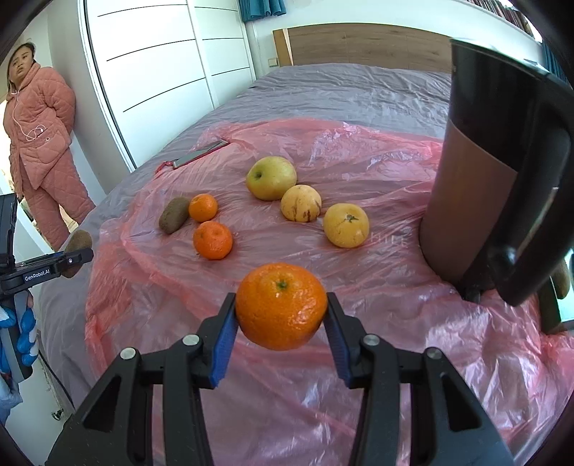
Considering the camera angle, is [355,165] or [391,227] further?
[355,165]

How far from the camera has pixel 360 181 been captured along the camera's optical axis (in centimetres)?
29.2

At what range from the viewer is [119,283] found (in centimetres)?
24.7

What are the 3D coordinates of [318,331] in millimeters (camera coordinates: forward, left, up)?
(170, -32, -75)

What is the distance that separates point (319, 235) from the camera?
0.255m

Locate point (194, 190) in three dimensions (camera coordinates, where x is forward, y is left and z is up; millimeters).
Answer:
(371, 153, 90)

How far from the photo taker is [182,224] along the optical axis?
1.081 ft

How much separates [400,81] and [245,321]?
4.313ft

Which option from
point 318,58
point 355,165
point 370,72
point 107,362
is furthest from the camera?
point 318,58

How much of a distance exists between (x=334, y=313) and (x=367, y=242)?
161mm

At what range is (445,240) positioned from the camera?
0.177 meters

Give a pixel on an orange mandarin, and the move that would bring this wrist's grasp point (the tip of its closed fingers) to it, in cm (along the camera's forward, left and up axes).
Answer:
[281, 305], offset (-3.6, 0.0, 0.8)

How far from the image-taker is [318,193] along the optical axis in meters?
0.300

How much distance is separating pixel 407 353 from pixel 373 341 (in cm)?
1.6

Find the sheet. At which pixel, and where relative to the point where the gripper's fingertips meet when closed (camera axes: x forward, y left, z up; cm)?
(323, 397), offset (0.1, -3.1, -7.9)

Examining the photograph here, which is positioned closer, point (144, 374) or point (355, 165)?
point (144, 374)

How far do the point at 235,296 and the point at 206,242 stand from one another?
148 millimetres

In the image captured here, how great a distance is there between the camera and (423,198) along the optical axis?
9.71 inches

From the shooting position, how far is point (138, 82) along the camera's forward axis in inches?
26.58
